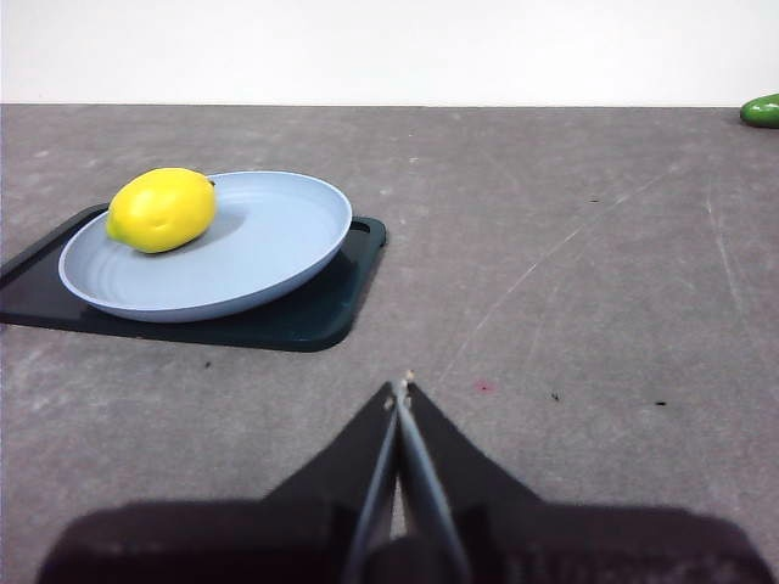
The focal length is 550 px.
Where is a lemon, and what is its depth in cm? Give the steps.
Location: (166, 206)
Endpoints: (160, 168), (160, 251)
Size in the image = 251 − 168 = 83 px
True size ≈ 6.0 cm
Depth = focal length × true size / size in the image = 550 × 6.0 / 83 = 39.8 cm
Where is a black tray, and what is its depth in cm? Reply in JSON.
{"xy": [309, 319], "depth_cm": 34.6}
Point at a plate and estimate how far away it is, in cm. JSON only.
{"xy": [280, 225], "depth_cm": 43.6}
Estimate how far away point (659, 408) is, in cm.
28.2
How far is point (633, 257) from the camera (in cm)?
40.3
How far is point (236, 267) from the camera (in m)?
0.39
